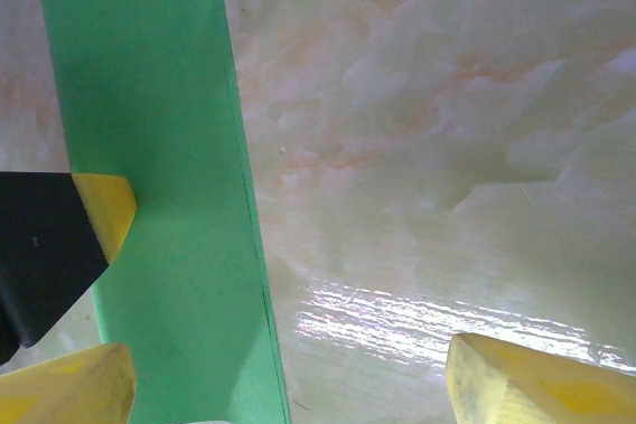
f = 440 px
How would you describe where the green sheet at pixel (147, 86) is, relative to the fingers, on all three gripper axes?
Approximately 0.060 m to the left, 0.033 m up and 0.120 m forward.
